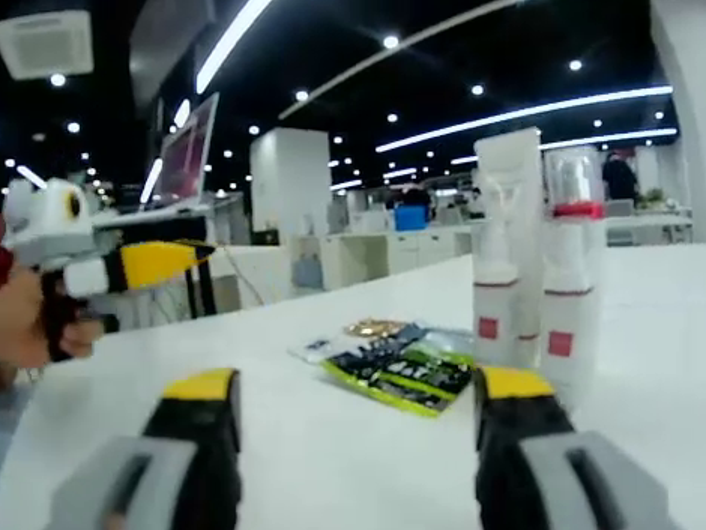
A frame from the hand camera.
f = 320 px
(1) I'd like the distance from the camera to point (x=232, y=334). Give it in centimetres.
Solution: 39.7
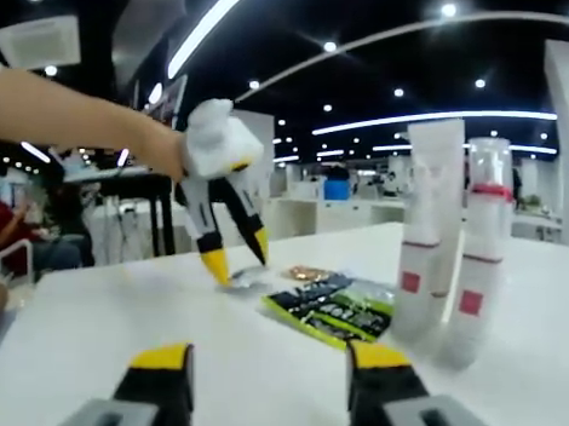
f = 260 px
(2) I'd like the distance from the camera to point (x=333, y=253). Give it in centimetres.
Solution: 49.5
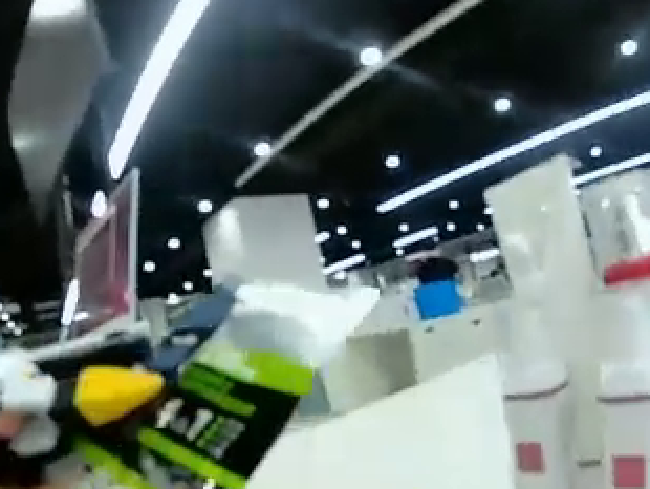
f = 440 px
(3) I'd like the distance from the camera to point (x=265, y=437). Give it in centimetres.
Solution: 17.0
